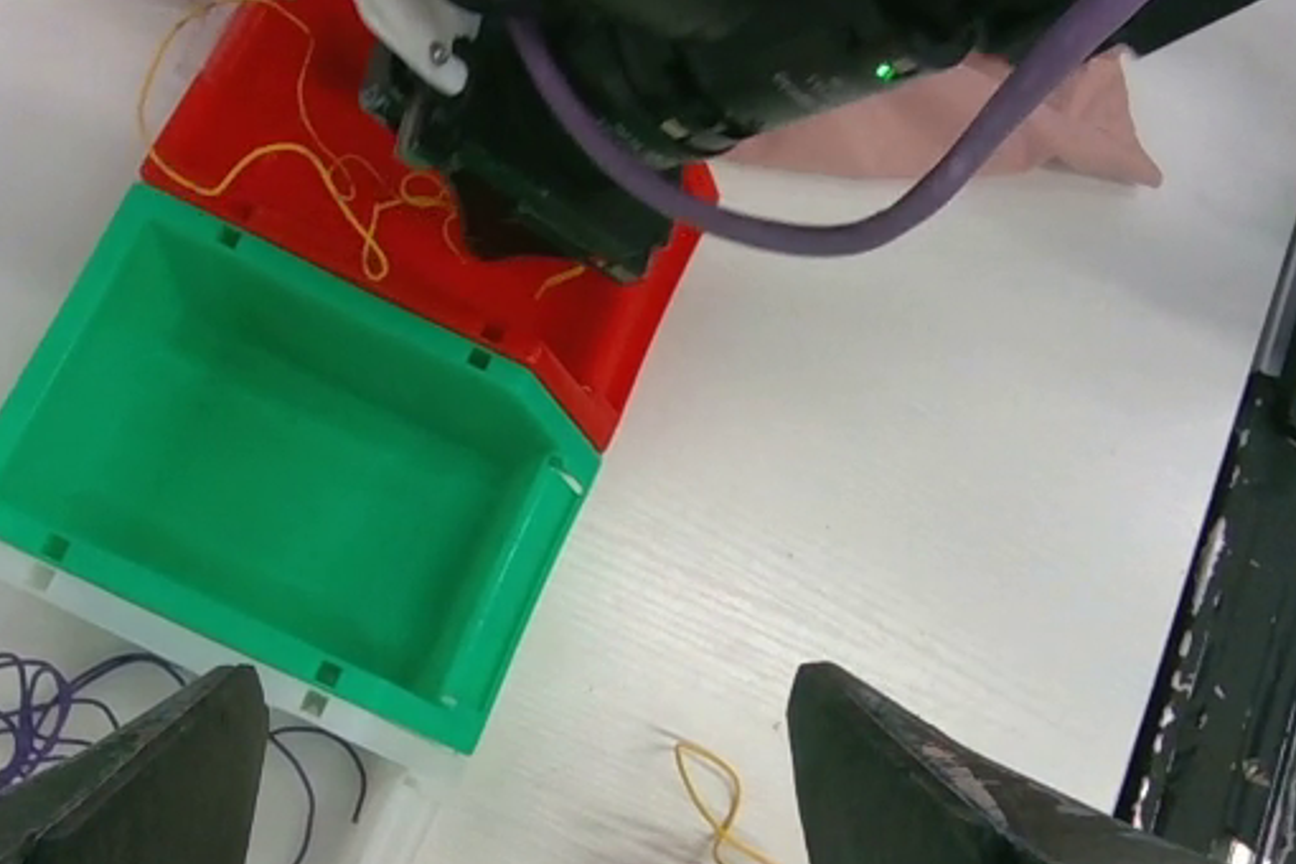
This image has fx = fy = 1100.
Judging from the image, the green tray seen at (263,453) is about 0.180 meters long.
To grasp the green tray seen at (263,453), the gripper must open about 0.120 meters.
